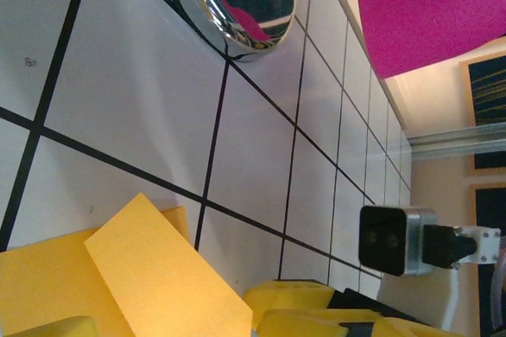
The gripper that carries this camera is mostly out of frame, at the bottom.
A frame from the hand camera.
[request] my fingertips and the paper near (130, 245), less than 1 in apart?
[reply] no
